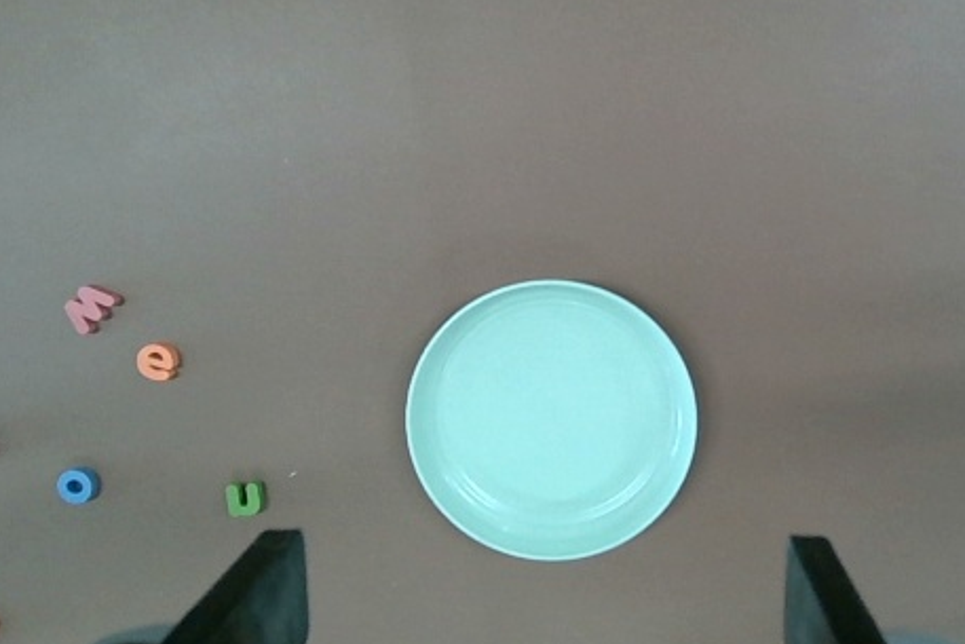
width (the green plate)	8 inches
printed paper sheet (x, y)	not in frame
